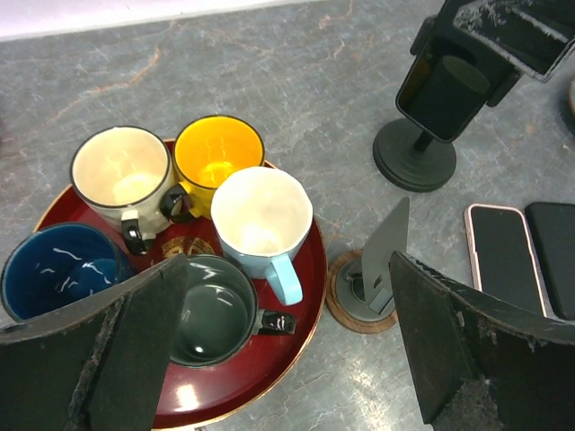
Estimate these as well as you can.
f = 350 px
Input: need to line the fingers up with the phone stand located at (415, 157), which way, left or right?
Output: Right
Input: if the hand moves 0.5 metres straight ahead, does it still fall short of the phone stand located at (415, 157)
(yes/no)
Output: No
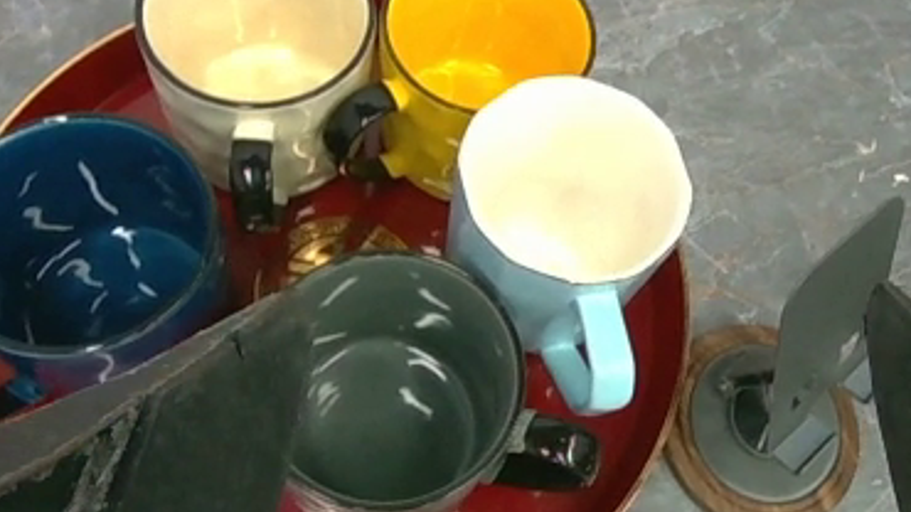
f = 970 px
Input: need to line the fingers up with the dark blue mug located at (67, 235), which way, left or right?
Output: Left
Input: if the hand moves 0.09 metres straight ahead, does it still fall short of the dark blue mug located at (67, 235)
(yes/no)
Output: Yes
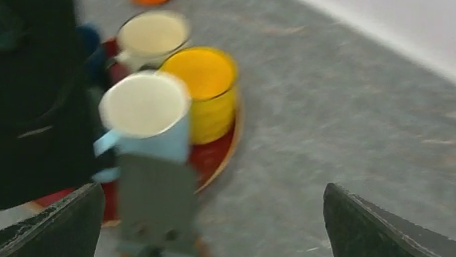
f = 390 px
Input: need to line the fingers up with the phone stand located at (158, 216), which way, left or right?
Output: Left
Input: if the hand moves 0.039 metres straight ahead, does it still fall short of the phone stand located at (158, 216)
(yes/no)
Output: Yes
